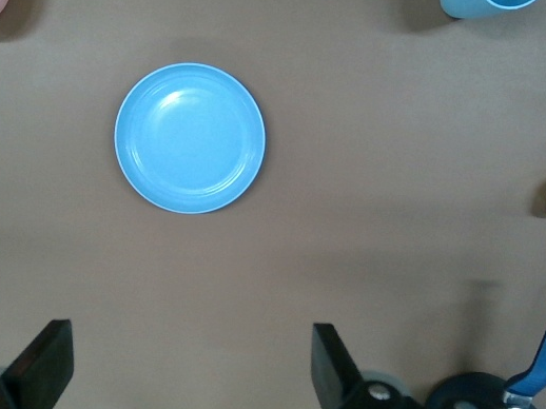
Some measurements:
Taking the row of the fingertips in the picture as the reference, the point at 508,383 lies below it.
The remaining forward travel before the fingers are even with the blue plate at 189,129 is 401 millimeters.
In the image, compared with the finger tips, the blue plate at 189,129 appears higher.
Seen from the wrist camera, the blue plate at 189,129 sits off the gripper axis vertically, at 88 millimeters up.
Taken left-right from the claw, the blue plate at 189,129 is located 31 millimeters left.
